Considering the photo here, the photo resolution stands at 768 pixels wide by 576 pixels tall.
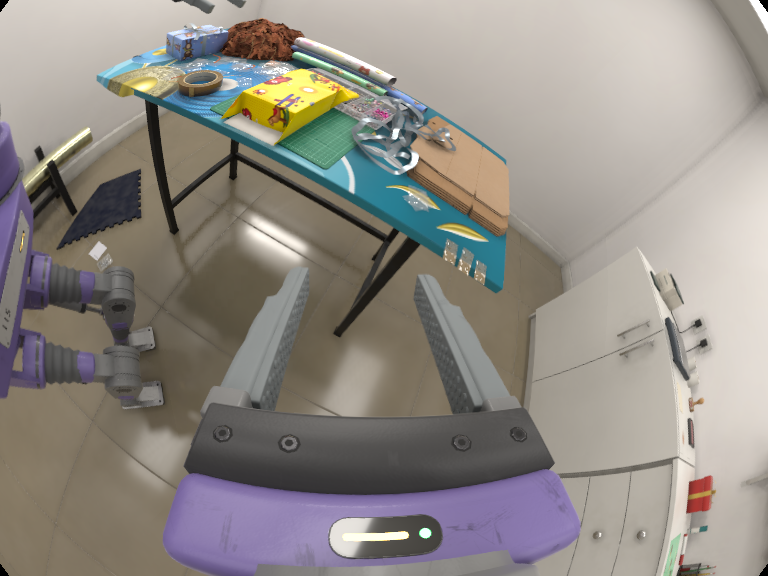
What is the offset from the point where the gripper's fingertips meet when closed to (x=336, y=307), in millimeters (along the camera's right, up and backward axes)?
(-185, -84, -1005)

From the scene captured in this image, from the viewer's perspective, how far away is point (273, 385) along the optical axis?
8.7 centimetres

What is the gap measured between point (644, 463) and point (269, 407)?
115.8 centimetres

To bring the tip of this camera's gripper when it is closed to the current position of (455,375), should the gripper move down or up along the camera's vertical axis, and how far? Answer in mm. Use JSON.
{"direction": "down", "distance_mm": 34}

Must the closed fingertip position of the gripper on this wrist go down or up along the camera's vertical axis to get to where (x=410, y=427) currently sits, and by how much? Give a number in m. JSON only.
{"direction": "down", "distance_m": 0.034}

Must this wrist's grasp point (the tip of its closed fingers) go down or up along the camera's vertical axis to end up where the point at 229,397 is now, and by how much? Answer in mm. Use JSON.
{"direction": "down", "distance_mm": 33}

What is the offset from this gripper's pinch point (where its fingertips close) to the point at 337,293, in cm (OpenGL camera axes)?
(-18.6, -2.6, -103.7)

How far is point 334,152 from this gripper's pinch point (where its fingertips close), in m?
0.408

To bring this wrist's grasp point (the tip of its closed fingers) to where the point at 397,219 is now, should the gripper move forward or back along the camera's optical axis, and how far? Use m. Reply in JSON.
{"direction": "forward", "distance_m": 0.299}

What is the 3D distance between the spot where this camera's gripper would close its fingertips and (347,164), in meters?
0.390

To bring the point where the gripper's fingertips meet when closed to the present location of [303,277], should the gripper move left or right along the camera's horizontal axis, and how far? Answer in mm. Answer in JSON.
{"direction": "left", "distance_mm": 30}

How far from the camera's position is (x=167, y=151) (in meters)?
1.144

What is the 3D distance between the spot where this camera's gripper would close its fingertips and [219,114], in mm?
522

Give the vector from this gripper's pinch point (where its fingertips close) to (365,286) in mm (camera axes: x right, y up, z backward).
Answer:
(-57, 3, -911)

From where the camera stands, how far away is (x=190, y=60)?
479 mm

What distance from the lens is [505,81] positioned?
132.2 centimetres

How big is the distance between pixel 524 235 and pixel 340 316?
1.741 meters

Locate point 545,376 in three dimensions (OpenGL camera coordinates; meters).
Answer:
(0.830, -0.455, -1.255)

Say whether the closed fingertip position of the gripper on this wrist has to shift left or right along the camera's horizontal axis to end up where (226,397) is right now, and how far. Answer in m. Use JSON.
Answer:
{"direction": "left", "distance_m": 0.031}

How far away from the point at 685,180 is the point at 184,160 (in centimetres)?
321.0
